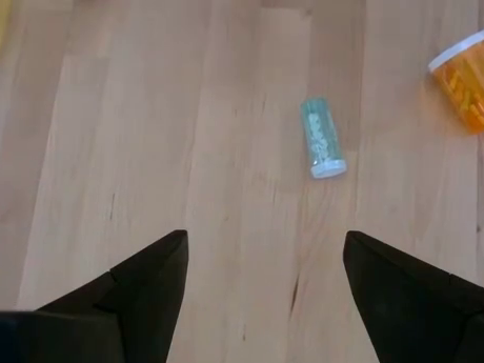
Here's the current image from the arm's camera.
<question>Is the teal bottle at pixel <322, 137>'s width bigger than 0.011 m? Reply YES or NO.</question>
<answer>YES</answer>
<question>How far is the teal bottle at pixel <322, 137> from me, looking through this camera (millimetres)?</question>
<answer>276</answer>
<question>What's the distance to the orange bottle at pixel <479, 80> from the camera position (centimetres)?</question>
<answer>25.2</answer>
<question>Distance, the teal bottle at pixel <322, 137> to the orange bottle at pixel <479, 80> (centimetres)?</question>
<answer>12.1</answer>
